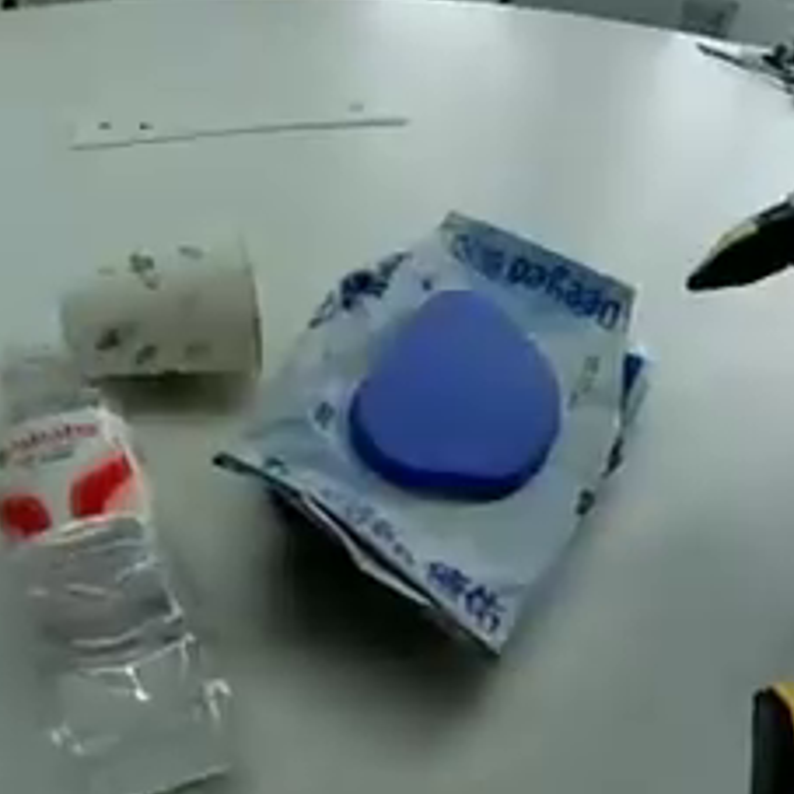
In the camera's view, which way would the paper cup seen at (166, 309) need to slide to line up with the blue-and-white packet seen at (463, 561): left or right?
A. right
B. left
A
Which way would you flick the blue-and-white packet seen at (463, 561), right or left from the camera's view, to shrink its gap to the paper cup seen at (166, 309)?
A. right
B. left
B
